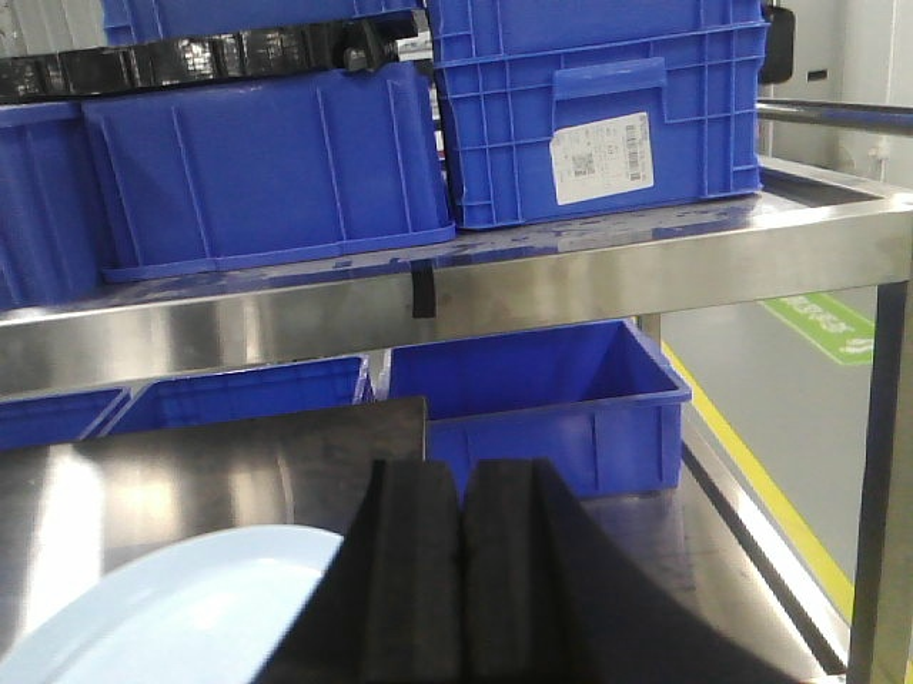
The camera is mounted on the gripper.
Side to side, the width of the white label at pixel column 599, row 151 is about 9.8 centimeters.
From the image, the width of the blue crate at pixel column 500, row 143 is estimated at 15.9 centimeters.
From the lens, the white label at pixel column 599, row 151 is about 70.7 centimeters away.
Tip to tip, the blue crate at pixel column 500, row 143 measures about 30.2 centimeters.
